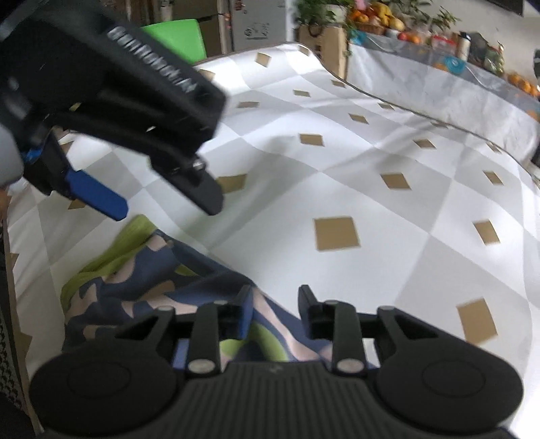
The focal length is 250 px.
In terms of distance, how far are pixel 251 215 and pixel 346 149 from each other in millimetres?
253

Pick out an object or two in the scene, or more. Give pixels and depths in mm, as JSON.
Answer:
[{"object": "checked tablecloth", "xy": [371, 209], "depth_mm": 280}, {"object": "garment", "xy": [141, 290], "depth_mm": 205}]

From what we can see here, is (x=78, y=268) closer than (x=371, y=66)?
Yes

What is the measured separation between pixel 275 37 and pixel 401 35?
799 millimetres

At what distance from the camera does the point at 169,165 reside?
0.301 feet

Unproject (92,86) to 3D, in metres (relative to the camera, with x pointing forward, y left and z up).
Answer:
(0.051, 0.056, 0.045)

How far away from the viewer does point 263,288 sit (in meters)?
0.21

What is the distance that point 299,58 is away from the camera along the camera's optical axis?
26.00 inches

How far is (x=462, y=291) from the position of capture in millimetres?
191

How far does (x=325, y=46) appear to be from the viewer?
1.16m

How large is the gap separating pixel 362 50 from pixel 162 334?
1630mm

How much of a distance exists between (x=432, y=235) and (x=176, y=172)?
291 mm

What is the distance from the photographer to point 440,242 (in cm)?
25.5

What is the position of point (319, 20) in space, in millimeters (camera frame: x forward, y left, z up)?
(1094, -261, 1277)

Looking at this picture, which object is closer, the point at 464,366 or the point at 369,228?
the point at 464,366

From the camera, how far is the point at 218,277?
205 mm

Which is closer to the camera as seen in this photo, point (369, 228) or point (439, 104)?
point (369, 228)

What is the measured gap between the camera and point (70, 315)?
0.17m
